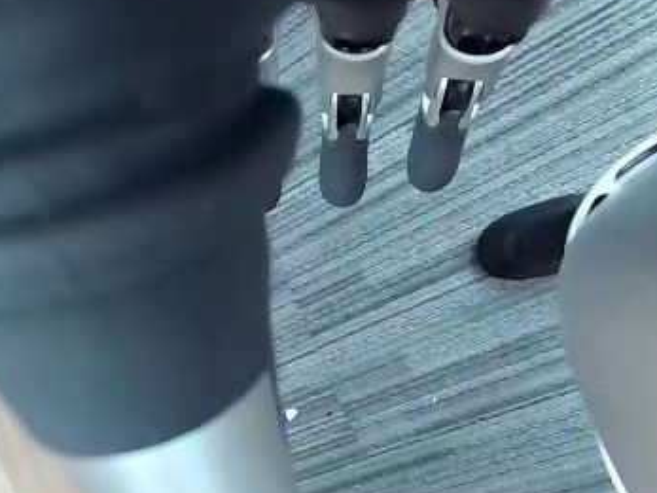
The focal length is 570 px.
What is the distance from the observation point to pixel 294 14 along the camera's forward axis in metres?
0.65

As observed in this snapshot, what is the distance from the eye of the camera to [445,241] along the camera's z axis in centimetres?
61.0

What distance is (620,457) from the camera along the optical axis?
0.14 metres

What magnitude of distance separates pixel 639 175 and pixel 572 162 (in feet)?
1.45

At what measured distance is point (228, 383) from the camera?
50 mm

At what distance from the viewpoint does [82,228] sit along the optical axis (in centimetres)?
4.0

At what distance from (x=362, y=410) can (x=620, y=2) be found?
1.490ft

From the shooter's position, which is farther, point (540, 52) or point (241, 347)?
point (540, 52)

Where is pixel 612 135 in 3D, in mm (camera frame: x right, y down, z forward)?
(251, -96, 561)

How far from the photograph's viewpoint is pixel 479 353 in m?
0.60

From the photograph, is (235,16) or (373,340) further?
(373,340)

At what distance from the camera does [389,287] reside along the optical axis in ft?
2.06

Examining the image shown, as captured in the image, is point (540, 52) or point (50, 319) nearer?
point (50, 319)

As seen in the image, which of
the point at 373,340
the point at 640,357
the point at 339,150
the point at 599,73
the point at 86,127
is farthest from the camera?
the point at 373,340

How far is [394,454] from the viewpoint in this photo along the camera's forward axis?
63.4 cm

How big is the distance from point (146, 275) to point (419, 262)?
1.919 ft

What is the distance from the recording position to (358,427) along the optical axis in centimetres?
64.6

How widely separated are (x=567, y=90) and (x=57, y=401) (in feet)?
1.95

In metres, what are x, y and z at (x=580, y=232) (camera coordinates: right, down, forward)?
(0.071, -0.003, 0.173)

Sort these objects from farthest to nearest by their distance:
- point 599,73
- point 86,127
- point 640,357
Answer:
point 599,73 → point 640,357 → point 86,127

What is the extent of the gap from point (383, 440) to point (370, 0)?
61.4cm

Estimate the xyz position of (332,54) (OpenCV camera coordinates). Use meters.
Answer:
(0.000, -0.042, 0.135)
